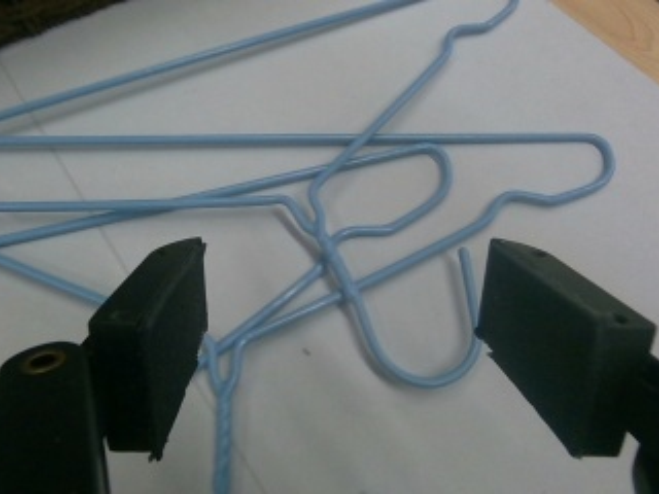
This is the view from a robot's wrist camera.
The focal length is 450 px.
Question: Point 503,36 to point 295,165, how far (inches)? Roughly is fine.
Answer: 6 inches

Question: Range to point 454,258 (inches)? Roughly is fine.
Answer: 8 inches

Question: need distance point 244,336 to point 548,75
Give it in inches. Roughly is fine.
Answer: 9 inches

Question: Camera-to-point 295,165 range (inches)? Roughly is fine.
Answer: 9 inches

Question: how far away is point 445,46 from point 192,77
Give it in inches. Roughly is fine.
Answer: 6 inches

